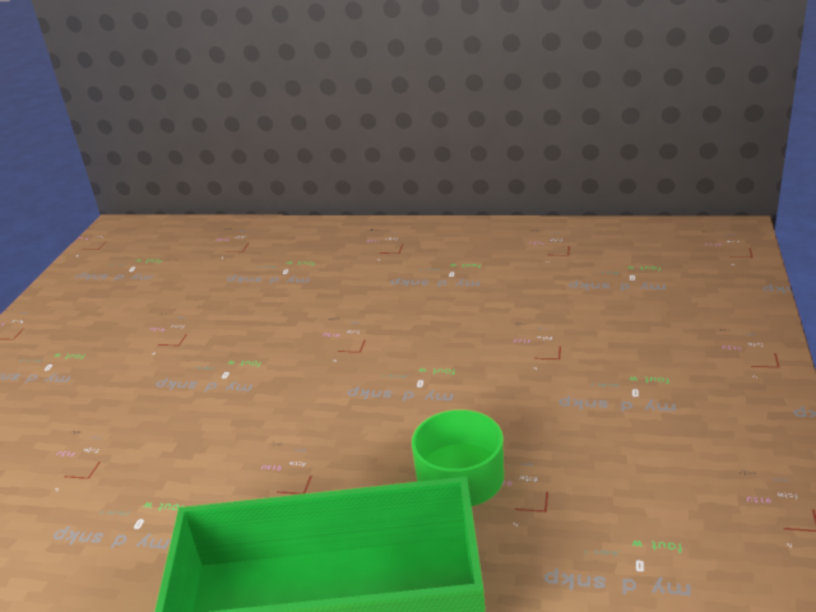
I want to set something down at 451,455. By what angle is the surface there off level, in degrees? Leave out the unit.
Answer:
0
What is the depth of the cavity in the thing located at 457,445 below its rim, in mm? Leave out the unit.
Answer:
38
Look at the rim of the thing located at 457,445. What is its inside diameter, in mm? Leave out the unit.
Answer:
73
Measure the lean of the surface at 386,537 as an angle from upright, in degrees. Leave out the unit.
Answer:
0
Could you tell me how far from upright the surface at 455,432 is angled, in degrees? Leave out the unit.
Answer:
1
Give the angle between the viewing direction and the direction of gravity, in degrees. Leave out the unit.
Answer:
57
